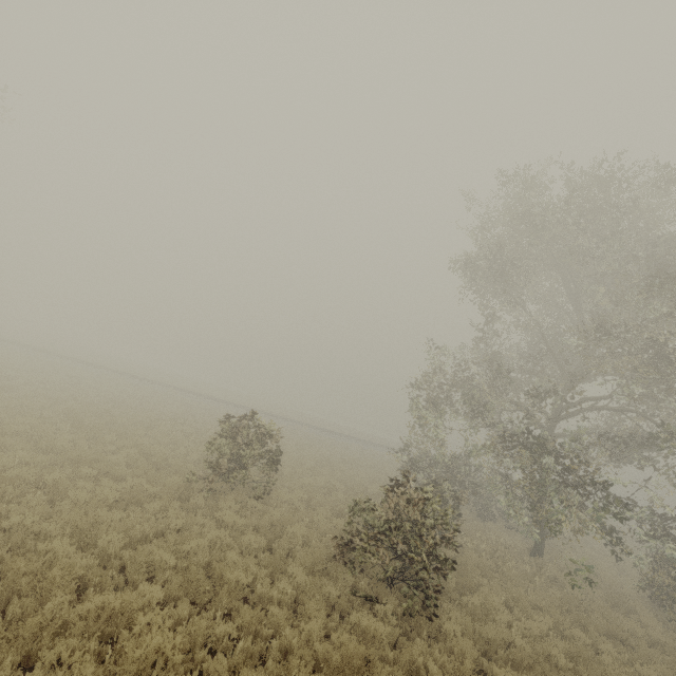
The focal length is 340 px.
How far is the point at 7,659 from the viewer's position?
4.39 m

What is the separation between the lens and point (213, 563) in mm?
7348

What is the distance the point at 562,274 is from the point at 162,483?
19.8 m

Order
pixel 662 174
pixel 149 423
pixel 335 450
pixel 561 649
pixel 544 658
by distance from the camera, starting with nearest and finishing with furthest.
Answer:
pixel 544 658
pixel 561 649
pixel 662 174
pixel 149 423
pixel 335 450

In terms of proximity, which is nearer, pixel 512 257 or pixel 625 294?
pixel 625 294

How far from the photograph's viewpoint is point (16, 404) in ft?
54.1

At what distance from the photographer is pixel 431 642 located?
7.38m

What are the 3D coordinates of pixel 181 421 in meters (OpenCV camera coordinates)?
(-9.59, 5.13, 20.66)

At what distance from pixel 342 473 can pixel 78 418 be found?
14475 mm

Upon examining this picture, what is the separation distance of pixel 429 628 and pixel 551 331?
16388 millimetres

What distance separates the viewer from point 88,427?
1512 cm

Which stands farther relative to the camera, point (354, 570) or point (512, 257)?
point (512, 257)

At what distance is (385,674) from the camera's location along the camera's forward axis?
19.9 ft

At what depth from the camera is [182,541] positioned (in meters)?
7.94

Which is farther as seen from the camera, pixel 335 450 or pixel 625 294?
pixel 335 450

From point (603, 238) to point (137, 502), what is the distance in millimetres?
19590

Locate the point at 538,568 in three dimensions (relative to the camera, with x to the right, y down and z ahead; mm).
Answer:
(8032, 9261, 13562)

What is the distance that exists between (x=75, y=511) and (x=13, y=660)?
360 centimetres

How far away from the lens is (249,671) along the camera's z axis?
18.0ft

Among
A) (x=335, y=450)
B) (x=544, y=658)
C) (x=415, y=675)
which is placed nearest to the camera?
(x=415, y=675)

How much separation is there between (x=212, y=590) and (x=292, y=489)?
8072 mm

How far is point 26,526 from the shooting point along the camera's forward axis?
22.9 feet
